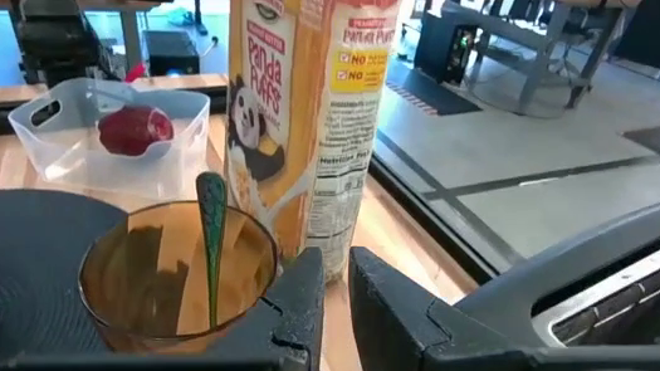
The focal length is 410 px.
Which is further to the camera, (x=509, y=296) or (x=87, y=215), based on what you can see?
(x=87, y=215)

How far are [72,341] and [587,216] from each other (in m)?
2.354

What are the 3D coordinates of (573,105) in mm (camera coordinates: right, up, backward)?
(1930, 636, -3396)

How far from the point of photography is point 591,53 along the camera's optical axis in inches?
127.87

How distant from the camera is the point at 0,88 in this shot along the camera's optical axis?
0.660 m

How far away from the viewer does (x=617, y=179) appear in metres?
2.493

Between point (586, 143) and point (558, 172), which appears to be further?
point (586, 143)

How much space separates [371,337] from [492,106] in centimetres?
343.7

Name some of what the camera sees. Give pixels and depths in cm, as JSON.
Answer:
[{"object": "green utensil", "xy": [213, 244], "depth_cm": 22.5}]

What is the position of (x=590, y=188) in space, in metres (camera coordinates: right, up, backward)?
(1.445, -0.016, -2.372)

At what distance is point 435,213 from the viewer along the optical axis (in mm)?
492

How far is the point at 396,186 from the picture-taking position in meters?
0.535

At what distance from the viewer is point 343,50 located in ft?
0.880

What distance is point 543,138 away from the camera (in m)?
2.844

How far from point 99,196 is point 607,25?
11.967ft

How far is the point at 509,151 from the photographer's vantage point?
2.631 metres

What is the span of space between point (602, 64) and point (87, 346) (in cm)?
525.8

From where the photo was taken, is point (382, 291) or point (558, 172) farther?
point (558, 172)
